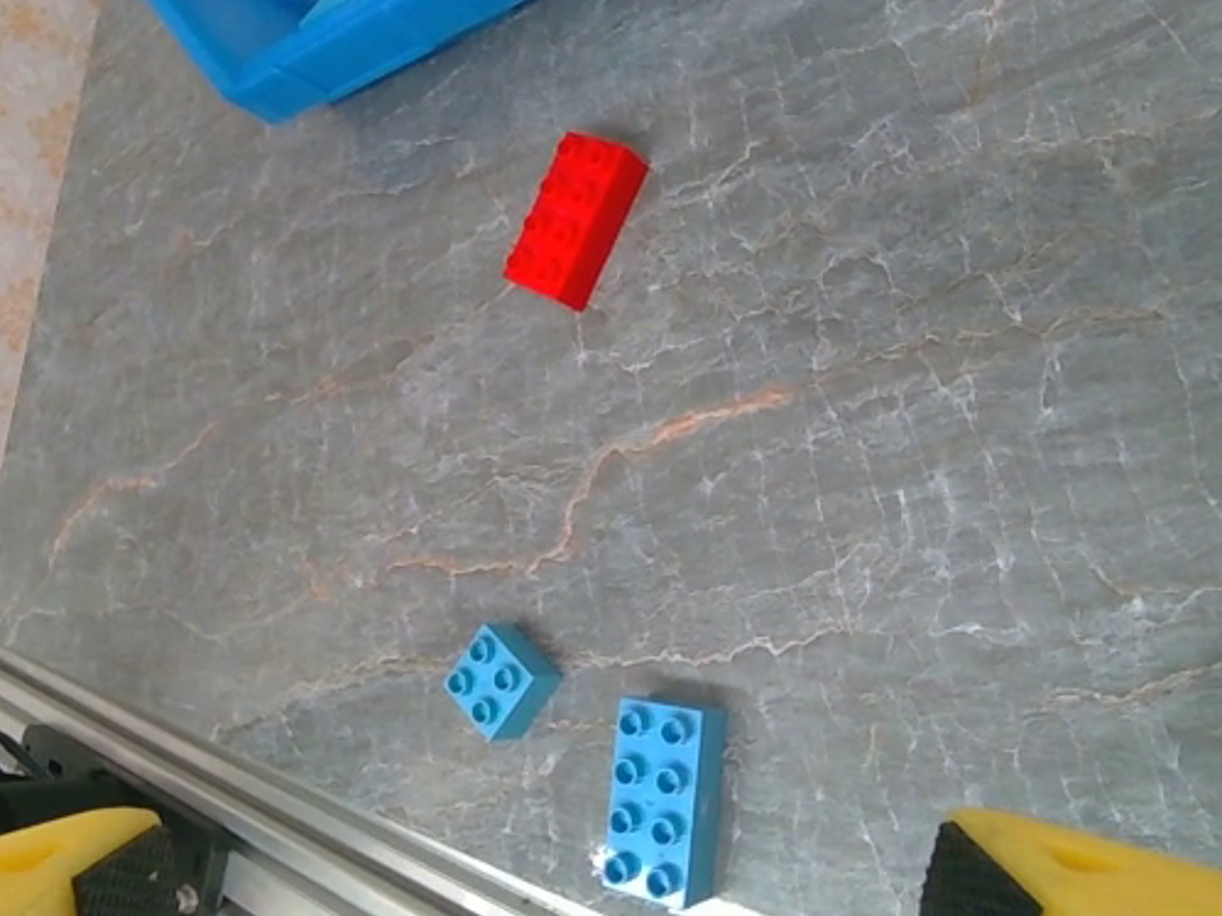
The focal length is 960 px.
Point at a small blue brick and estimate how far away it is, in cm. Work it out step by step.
Location: (667, 770)
Edges: (655, 903), (674, 705)
Apparent span = sqrt((674 - 655)**2 + (903 - 705)**2) = 199 px
Actual span ~ 6.3 cm
Distance = focal length * actual span / apparent span = 960 * 6.3 / 199 = 30.4 cm
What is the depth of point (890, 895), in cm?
28.5
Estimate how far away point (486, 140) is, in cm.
43.3
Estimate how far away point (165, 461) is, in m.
0.545
